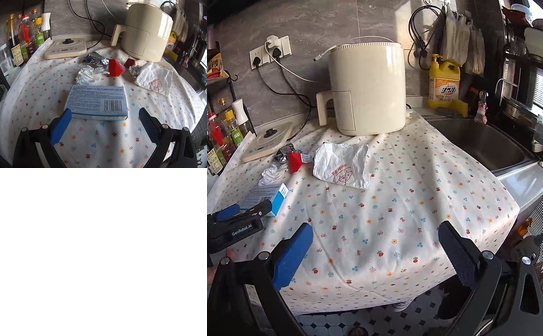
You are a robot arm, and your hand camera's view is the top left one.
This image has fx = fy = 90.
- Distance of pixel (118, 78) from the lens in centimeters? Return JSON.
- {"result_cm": 21.9}
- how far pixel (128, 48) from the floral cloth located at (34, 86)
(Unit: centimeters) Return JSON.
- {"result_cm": 37.1}
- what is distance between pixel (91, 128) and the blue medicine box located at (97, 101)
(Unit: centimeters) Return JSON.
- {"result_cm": 4.6}
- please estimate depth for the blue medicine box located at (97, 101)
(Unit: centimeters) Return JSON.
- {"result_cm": 13.9}
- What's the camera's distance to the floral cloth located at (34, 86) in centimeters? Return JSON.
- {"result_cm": 17.5}
